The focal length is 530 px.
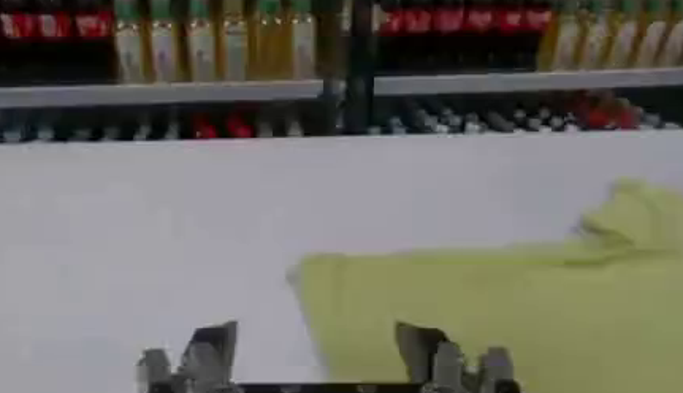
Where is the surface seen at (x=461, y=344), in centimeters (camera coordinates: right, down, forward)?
(7.9, 9.8, 35.4)

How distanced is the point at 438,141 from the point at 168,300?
423 millimetres

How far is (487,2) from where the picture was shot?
1183 millimetres

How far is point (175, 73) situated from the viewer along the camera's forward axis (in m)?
1.06

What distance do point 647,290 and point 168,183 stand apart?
0.43 metres

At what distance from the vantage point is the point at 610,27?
1.28 metres

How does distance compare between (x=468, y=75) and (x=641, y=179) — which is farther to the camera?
(x=468, y=75)

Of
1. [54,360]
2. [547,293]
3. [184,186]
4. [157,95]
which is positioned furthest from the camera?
[157,95]

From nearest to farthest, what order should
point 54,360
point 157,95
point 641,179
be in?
1. point 54,360
2. point 641,179
3. point 157,95

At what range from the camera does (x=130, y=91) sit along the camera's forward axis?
1.03 meters

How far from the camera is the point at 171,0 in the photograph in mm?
1030

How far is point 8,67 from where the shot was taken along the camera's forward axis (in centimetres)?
98.6

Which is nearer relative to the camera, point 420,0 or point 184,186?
point 184,186

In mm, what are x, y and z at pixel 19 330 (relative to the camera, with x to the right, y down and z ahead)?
(-214, 89, 325)

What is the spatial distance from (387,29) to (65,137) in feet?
2.51

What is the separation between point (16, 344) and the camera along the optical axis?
1.027ft

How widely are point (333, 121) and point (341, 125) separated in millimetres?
24

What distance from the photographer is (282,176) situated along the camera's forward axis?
1.844 ft

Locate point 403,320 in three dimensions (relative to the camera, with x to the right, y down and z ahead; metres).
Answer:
(0.042, 0.087, 0.370)

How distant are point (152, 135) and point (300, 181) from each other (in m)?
0.75

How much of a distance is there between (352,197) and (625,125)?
1127 millimetres

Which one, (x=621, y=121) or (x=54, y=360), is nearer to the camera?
(x=54, y=360)

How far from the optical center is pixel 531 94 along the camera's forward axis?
1.53m
